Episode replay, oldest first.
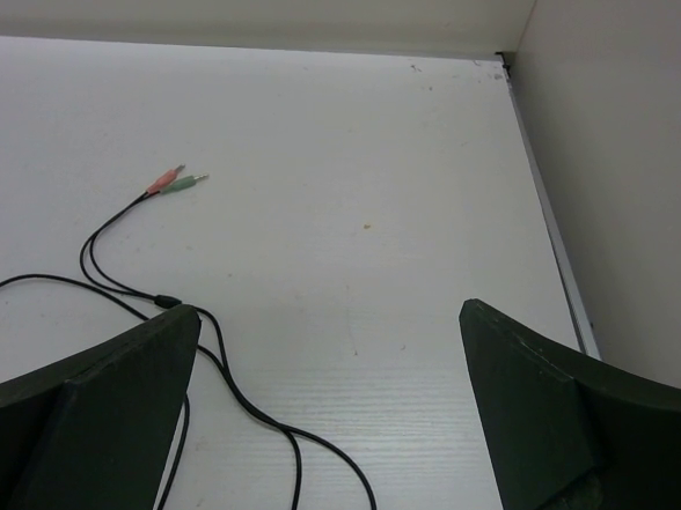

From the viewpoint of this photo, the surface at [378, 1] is 538 mm away.
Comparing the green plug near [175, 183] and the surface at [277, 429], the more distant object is the green plug near [175, 183].
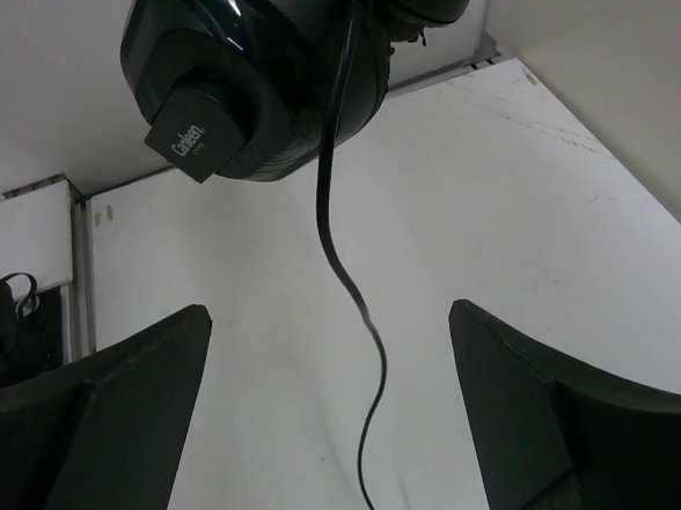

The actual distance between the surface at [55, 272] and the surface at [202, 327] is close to 567 mm.
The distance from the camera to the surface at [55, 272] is 600 mm.
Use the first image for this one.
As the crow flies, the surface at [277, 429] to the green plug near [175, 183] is 248 mm.
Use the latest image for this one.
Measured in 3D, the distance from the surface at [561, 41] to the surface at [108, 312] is 698 mm.
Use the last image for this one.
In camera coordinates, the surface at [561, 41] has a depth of 622 mm.
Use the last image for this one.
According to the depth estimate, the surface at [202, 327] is 141 mm from the camera.
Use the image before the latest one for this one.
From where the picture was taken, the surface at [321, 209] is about 427 mm away.
